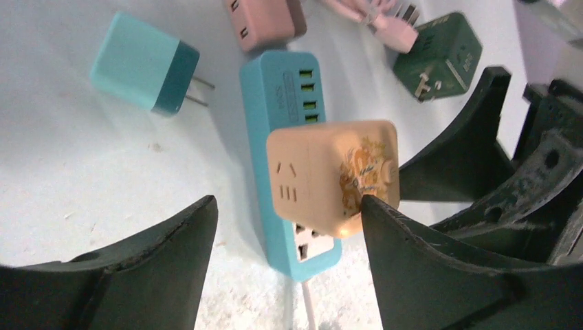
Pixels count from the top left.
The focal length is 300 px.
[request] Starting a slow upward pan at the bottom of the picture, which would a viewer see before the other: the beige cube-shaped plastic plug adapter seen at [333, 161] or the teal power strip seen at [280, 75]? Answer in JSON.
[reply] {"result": "the beige cube-shaped plastic plug adapter"}
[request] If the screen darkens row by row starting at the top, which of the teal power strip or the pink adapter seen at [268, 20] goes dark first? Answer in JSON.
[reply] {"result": "the pink adapter"}
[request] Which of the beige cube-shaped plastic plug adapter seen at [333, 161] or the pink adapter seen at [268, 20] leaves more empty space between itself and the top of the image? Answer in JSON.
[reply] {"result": "the beige cube-shaped plastic plug adapter"}
